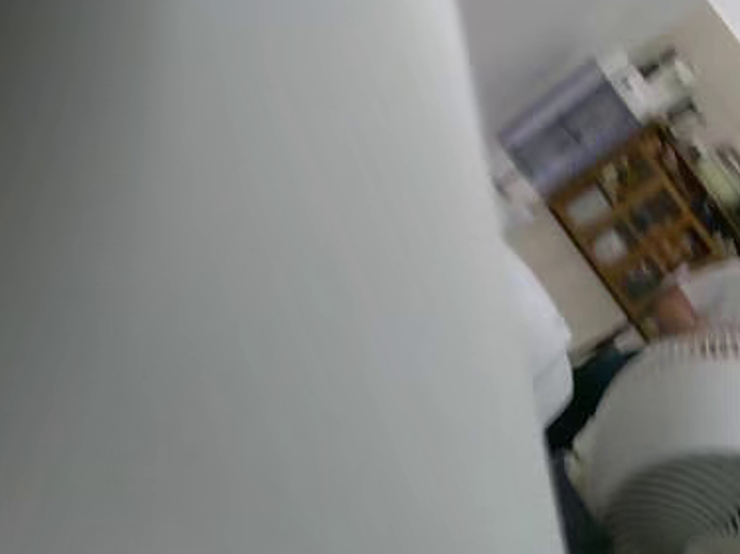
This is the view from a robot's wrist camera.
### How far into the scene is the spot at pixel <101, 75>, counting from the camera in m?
~0.087 meters

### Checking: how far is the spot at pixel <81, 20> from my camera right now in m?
~0.087 meters

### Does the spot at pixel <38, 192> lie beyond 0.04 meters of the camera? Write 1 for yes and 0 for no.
1

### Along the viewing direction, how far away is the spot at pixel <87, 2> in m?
~0.086 meters

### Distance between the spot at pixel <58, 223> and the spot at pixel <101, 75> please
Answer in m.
~0.016 meters

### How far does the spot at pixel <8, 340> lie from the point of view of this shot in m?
~0.091 meters

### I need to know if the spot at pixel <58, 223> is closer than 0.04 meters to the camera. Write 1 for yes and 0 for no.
0

